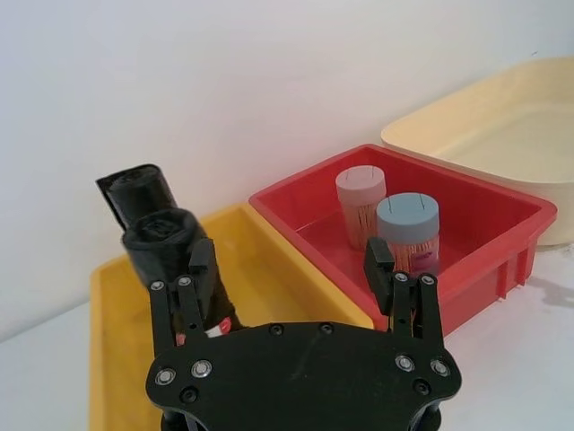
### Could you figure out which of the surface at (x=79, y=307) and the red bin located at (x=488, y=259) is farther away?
The surface at (x=79, y=307)

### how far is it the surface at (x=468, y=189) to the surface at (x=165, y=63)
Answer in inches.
Approx. 12.9 in

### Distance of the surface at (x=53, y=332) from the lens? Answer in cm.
Approx. 38.7 cm

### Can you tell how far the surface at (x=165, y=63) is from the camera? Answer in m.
Approx. 0.364 m

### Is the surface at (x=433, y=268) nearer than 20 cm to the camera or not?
No

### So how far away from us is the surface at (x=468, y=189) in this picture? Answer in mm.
Approx. 334 mm

